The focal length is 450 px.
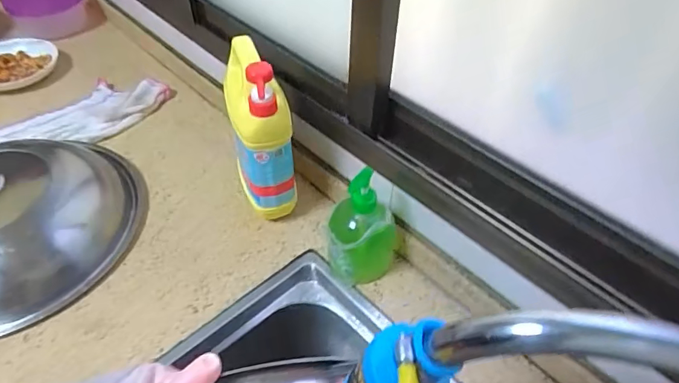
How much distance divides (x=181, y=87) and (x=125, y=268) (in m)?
0.452

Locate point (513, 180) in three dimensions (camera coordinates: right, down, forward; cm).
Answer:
(18.8, -1.2, 49.1)

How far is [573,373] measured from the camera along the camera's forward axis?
1.629 feet

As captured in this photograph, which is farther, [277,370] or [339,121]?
[339,121]

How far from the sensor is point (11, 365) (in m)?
0.520

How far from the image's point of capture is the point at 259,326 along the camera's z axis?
0.578 m

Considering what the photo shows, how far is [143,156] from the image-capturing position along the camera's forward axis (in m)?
0.758

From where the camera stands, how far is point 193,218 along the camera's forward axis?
2.188 feet

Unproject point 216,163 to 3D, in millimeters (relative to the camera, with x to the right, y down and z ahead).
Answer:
(-200, -46, 745)

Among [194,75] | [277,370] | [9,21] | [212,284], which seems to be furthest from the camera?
[9,21]

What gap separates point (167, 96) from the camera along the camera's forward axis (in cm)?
86.2

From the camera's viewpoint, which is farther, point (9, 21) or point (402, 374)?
point (9, 21)

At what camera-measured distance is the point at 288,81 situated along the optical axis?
65.2 centimetres

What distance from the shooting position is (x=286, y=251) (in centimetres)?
62.9

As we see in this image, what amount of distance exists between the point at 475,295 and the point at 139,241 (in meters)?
0.453

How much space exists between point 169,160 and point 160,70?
0.301 meters

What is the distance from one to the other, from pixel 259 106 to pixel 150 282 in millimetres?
275

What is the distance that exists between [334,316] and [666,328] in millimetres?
461

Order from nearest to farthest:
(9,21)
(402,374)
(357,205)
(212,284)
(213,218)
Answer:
(402,374), (357,205), (212,284), (213,218), (9,21)

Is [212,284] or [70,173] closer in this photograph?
[212,284]

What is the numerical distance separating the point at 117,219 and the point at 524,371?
1.883 feet

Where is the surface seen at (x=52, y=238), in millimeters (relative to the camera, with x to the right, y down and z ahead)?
(-385, 63, 617)

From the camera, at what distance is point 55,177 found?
0.663 meters
